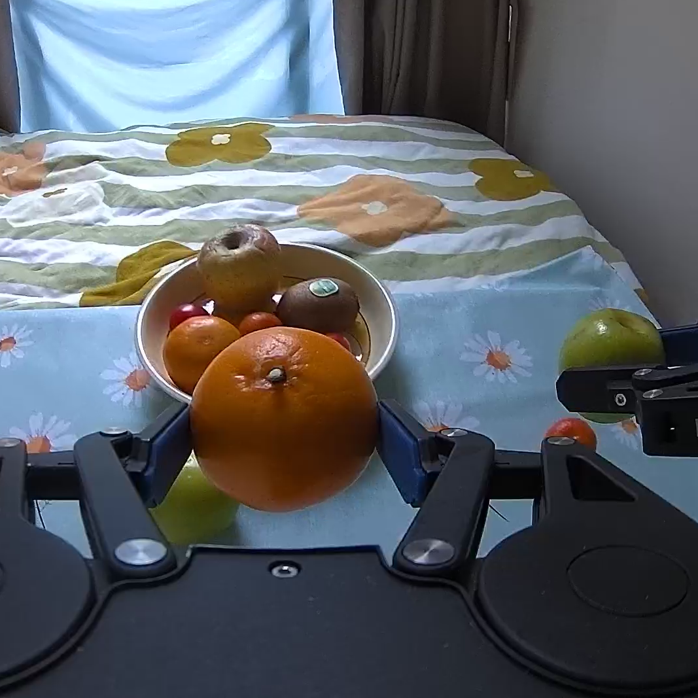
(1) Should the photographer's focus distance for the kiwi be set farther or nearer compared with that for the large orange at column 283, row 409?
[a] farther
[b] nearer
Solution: [a] farther
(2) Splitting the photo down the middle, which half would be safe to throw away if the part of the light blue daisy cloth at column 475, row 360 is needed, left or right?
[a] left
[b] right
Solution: [a] left
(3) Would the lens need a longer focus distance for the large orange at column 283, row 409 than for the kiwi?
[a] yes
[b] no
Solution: [b] no
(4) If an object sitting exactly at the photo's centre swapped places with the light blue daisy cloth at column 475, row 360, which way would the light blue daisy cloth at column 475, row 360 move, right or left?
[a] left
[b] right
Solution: [a] left
